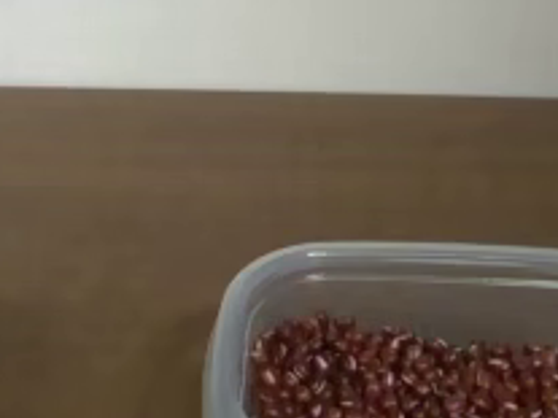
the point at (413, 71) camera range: 62.1 cm
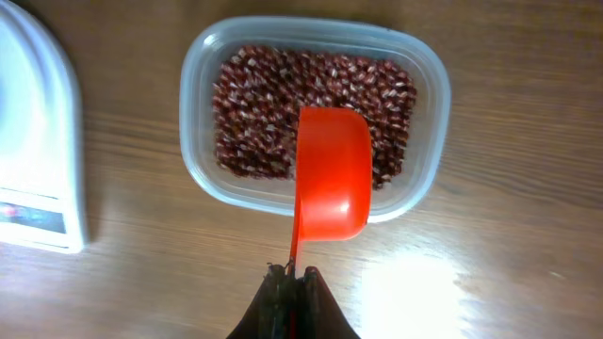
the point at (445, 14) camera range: 23.1 cm
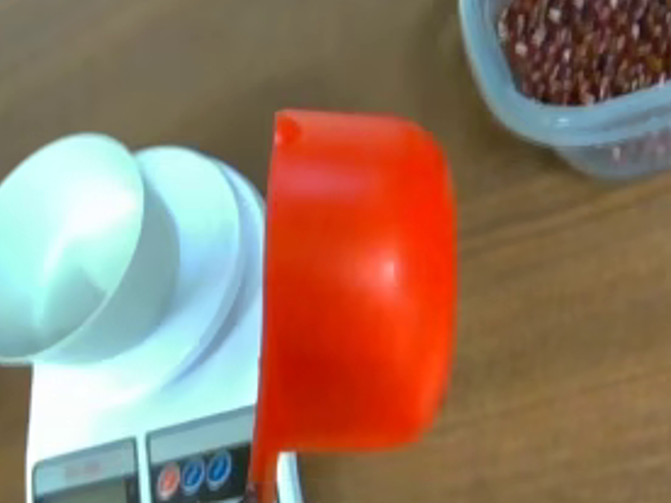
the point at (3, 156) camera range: 56.9 cm
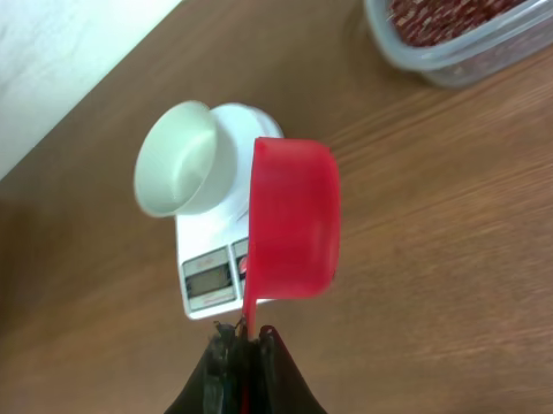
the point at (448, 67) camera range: 25.6 cm
